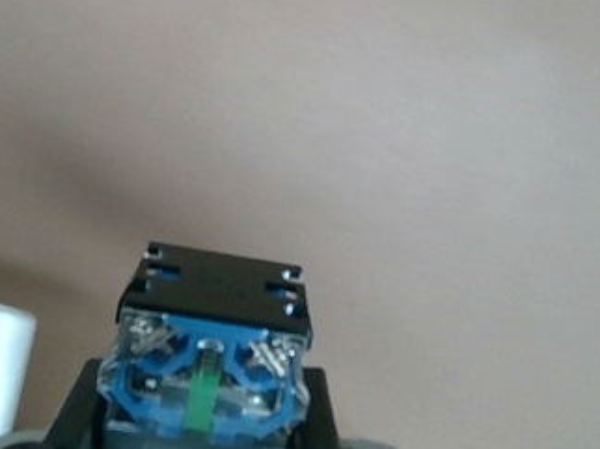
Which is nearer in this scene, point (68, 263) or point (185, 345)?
point (185, 345)

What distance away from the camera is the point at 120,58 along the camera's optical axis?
403 millimetres

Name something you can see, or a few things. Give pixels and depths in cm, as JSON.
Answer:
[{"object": "red button", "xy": [205, 392], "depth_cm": 13.0}]

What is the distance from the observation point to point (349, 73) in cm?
40.5

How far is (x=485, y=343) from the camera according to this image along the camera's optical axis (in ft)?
1.401

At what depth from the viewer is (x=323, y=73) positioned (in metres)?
0.405

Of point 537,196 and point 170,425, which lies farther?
point 537,196

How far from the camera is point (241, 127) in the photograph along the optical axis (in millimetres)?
409

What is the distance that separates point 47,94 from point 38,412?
18.8cm

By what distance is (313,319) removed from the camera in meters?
0.424

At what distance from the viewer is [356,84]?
40.6 cm

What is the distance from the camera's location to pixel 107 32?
0.401m

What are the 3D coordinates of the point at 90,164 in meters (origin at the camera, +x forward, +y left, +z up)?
(0.411, 0.122, 0.035)

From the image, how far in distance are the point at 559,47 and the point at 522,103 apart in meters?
0.037

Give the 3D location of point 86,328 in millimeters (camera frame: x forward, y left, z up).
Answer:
(423, 125, -60)

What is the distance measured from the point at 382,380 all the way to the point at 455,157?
13.5 centimetres

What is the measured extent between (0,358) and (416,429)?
24.3cm
